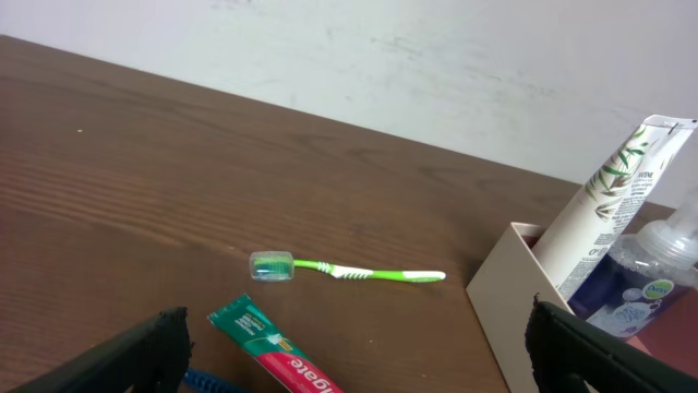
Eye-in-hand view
Find the distance between the spot at pixel [151, 304] and the camera. Use centimetres. Return JSON.
Answer: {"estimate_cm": 26.1}
Estimate the distance between the camera and the spot at pixel [232, 252]. Use centimetres. Return JSON.
Answer: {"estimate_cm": 32.1}
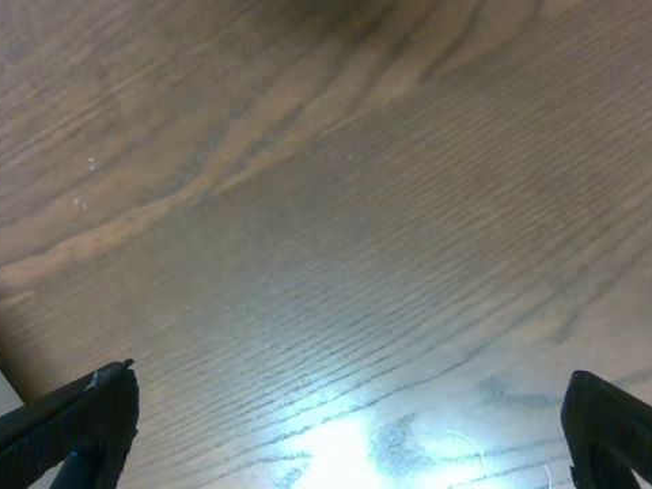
Find the distance between the spot at pixel [253, 342] and the camera. Use centimetres. Return JSON.
Answer: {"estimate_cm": 28.6}
Estimate the distance between the camera and the spot at pixel [167, 450]. Use centimetres. Return JSON.
Answer: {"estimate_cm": 30.0}
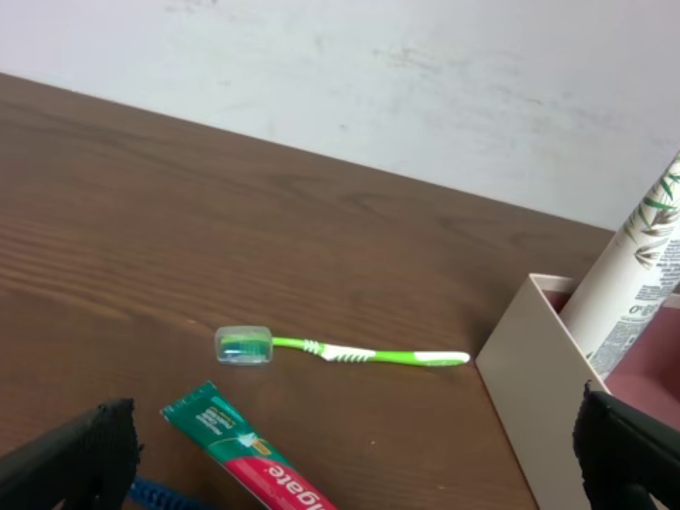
Find the distance between the spot at pixel [225, 340] and the camera. Use centimetres. Return JSON.
Answer: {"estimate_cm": 30.5}
Estimate the distance between the camera and the spot at pixel [369, 63]. Use centimetres. Return JSON.
Answer: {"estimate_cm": 54.4}
